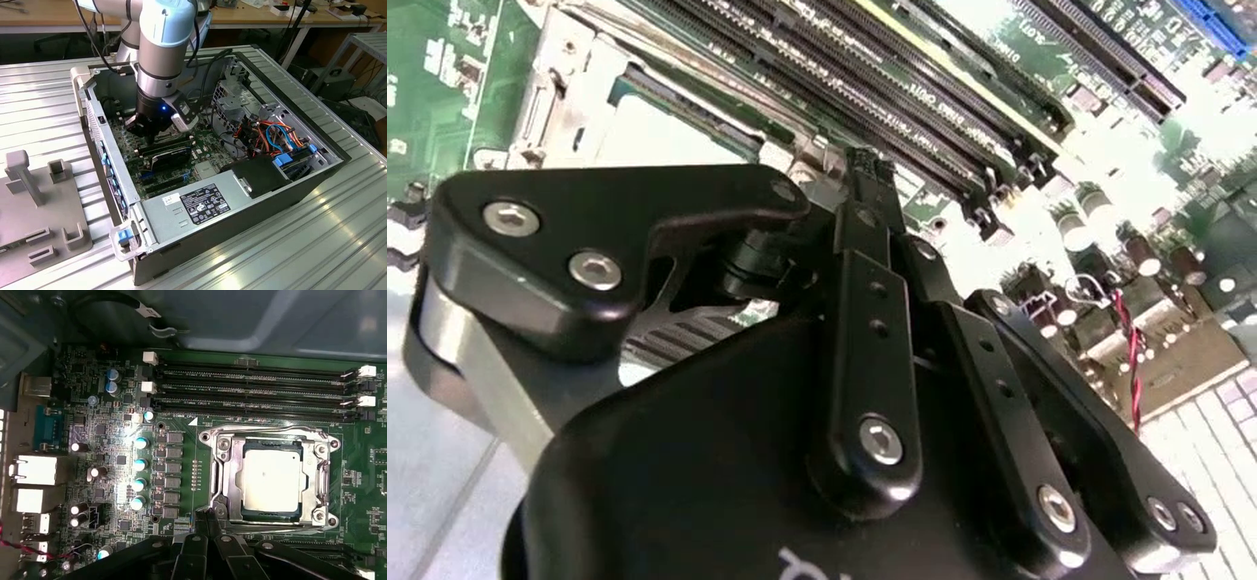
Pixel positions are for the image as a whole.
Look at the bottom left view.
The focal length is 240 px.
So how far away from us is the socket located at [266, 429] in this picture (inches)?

Roughly 6.7 inches.

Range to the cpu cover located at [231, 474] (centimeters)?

Roughly 16.5 centimeters.

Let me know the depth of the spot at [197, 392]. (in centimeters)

Roughly 17.2 centimeters.

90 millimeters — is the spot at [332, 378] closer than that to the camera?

No.

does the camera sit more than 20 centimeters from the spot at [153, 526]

No.

